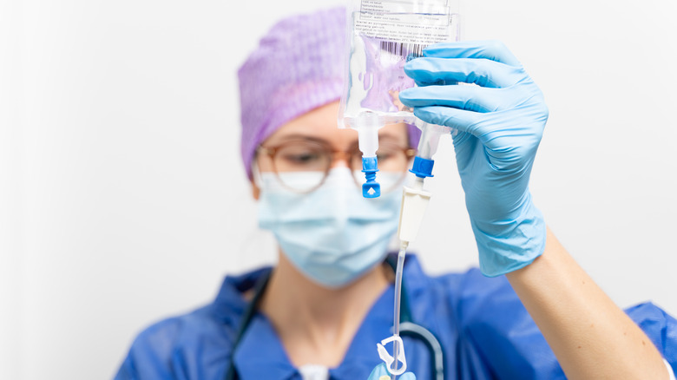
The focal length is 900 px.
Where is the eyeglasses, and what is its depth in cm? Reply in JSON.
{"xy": [327, 156], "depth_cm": 77.8}
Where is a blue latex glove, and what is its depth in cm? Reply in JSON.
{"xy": [488, 142], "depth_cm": 60.7}
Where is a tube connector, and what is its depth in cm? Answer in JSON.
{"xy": [412, 210], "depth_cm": 60.8}
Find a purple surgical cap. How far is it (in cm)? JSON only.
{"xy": [292, 75], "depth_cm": 80.1}
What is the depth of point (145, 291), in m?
1.022
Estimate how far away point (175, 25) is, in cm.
98.4
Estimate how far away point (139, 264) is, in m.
1.014
